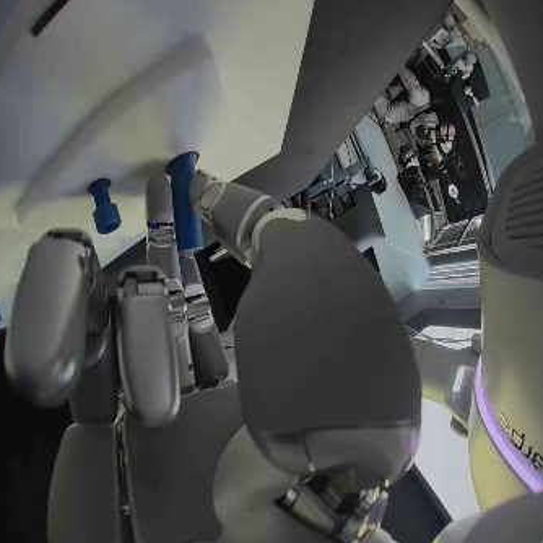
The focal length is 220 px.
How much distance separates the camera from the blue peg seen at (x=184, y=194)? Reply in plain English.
11.6 cm.

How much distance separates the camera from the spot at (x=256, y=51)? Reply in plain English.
8.0 cm.

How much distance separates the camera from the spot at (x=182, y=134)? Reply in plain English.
9.5 cm.

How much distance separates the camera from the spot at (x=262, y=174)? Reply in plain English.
29.3 cm.

